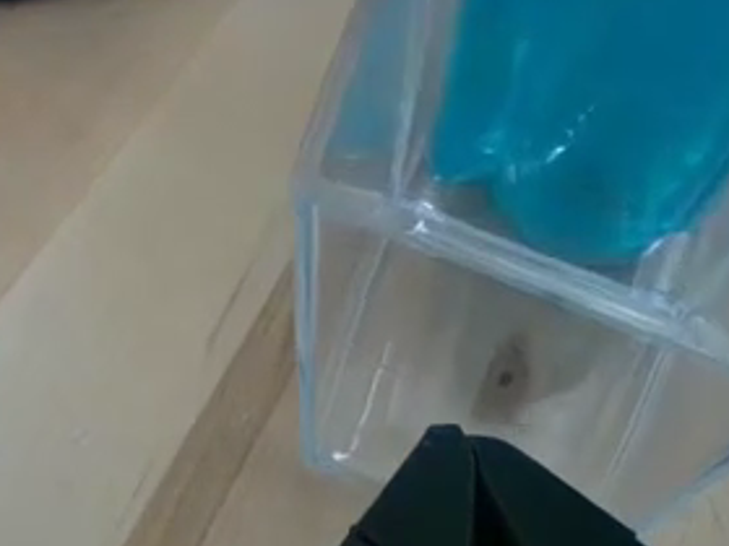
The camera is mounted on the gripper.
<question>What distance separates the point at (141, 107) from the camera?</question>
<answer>Approximately 20.4 cm</answer>
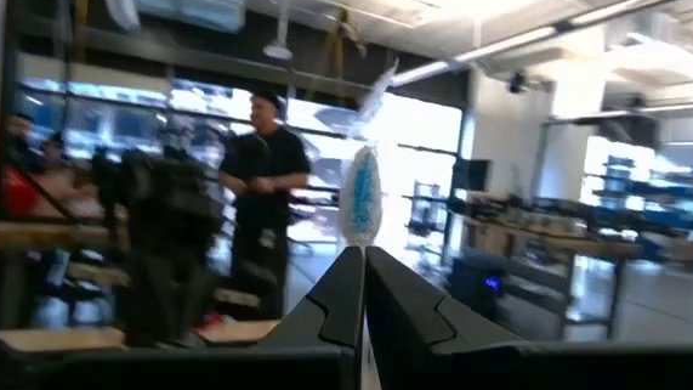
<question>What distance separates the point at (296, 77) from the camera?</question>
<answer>Approximately 436.4 cm</answer>
